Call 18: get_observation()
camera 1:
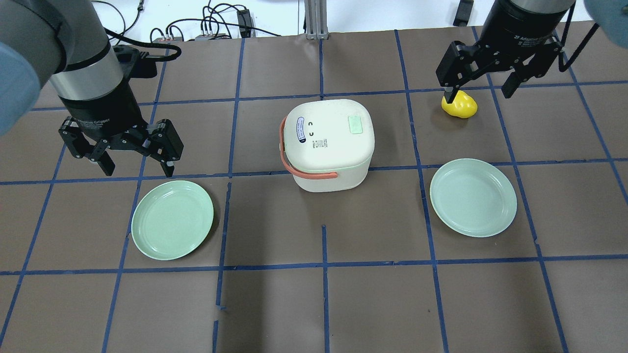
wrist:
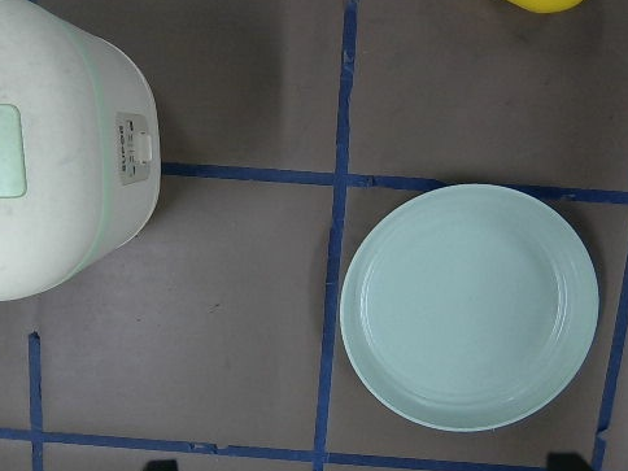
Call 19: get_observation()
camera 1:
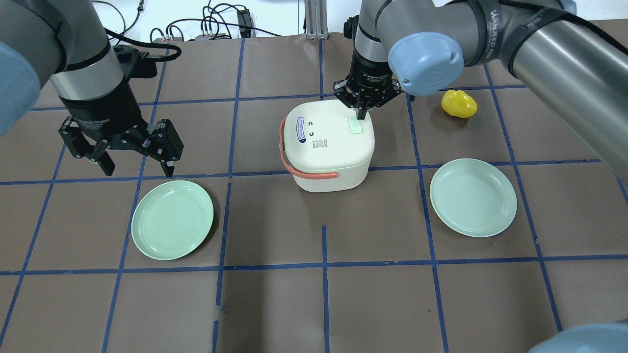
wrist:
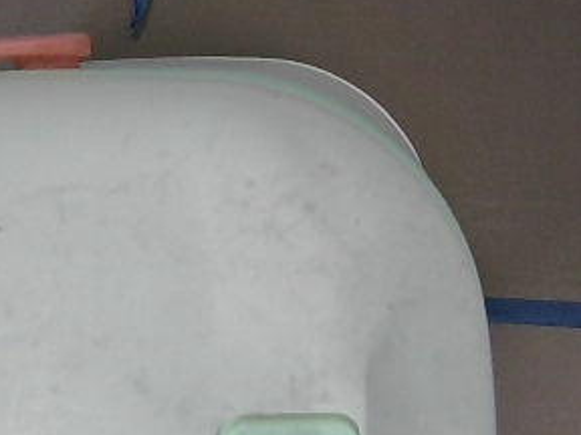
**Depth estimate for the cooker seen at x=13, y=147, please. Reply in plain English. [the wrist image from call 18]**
29.4 cm or so.

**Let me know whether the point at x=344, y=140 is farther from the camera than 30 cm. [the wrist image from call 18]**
Yes.

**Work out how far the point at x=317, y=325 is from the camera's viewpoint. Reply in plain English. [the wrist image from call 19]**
It's roughly 16.7 cm from the lens.

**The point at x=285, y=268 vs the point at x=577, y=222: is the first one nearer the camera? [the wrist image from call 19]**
Yes.

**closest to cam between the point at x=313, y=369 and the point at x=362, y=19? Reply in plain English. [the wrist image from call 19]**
The point at x=313, y=369 is closest.

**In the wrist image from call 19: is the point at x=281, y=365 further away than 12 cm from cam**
Yes.

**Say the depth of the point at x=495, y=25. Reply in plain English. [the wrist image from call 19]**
It's roughly 32.9 cm from the lens.

